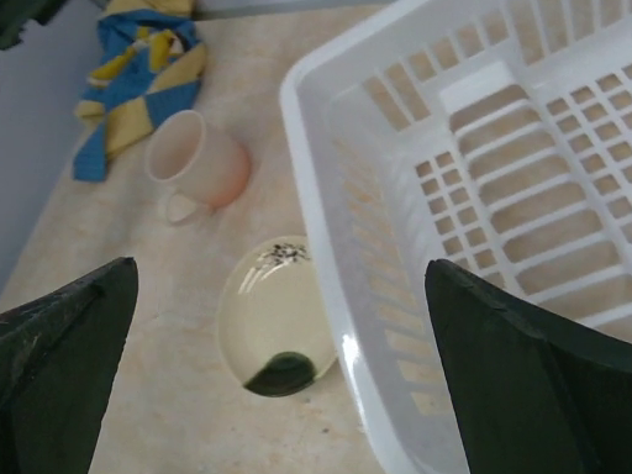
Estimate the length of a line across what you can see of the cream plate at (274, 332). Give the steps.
True size ≈ 14.9 cm
Opposite edges: (252, 250), (288, 394)
Apparent size = sqrt((288 - 252)^2 + (394 - 250)^2) = 148 px
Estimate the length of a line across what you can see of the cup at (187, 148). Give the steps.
True size ≈ 11.6 cm
Opposite edges: (171, 116), (217, 208)
Apparent size = sqrt((217 - 171)^2 + (208 - 116)^2) = 103 px
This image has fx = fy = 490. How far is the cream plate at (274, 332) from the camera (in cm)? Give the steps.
Depth = focal length * true size / apparent size = 490 * 14.9 / 148 = 49.3 cm
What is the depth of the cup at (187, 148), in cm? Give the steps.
Depth = focal length * true size / apparent size = 490 * 11.6 / 103 = 55.2 cm
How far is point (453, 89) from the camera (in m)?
0.40
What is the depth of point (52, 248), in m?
0.74
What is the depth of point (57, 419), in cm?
9.8
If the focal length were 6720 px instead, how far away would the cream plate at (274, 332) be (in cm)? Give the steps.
Depth = focal length * true size / apparent size = 6720 * 14.9 / 148 = 676.5 cm
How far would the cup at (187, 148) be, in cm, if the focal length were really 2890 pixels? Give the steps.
Depth = focal length * true size / apparent size = 2890 * 11.6 / 103 = 325.5 cm
